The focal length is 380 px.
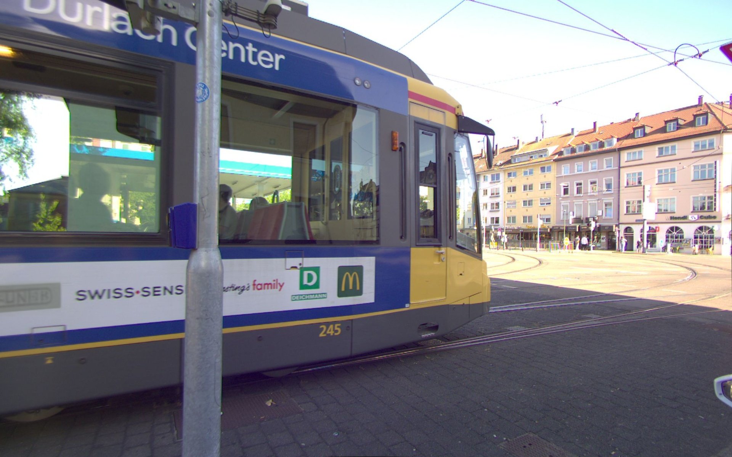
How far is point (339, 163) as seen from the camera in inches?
131

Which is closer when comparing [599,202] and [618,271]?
[618,271]

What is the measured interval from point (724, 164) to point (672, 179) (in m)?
5.20

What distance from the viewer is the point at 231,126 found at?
16.3ft

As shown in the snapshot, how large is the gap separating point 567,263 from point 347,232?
16.8 metres

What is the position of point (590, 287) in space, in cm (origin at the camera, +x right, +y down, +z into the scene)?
(575, 141, 972)

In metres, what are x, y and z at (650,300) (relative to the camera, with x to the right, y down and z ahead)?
(6.01, 1.42, 8.00)

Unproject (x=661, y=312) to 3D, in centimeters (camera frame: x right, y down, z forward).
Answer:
(523, 140, 671)

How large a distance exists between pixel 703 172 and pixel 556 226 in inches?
794

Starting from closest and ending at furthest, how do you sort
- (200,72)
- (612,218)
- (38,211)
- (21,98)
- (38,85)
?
(200,72), (38,85), (38,211), (21,98), (612,218)

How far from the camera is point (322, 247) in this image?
329 centimetres

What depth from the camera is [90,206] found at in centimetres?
243

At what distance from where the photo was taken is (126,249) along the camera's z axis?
2497 millimetres

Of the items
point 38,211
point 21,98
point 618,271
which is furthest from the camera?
point 618,271

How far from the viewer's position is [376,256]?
3.64 meters

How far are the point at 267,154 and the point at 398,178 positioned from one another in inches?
103

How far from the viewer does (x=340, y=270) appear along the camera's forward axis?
337cm

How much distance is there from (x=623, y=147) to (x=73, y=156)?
6561 cm

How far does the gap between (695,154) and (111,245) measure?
62.3 meters

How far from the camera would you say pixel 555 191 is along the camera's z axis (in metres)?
63.3

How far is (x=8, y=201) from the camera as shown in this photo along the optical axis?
256cm

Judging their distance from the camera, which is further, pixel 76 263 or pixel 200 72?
pixel 76 263

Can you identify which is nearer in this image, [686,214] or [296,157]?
[296,157]
